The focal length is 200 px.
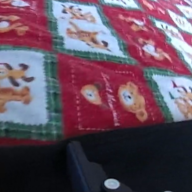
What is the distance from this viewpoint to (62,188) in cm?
10.6

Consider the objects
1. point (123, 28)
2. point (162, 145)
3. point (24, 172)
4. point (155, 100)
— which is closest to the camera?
point (24, 172)

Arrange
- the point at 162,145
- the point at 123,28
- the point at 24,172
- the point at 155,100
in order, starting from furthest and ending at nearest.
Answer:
the point at 123,28
the point at 155,100
the point at 162,145
the point at 24,172

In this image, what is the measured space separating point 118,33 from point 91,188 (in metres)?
0.22

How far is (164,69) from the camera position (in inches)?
9.26

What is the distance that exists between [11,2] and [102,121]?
0.21m

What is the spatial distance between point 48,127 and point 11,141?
27 millimetres

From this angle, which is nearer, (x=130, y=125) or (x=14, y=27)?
(x=130, y=125)

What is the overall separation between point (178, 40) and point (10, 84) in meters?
0.30

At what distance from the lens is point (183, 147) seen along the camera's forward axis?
0.16m

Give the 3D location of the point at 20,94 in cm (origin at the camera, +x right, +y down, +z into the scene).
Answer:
(-5.5, -0.1, 13.9)

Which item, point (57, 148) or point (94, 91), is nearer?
point (57, 148)

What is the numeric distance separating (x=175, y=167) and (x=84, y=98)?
9.3 cm

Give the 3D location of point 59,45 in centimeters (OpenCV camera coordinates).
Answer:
(-3.6, -5.1, 19.6)

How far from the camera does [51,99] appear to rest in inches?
5.72

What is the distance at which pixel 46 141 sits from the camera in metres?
0.12

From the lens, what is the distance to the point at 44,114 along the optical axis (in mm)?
135

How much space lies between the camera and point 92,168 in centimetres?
9.1

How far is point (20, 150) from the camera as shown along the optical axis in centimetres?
10.9

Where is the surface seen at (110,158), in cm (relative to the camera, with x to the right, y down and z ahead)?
(1.1, 4.1, 13.0)

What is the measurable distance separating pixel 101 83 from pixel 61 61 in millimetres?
42

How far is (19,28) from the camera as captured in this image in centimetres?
19.5
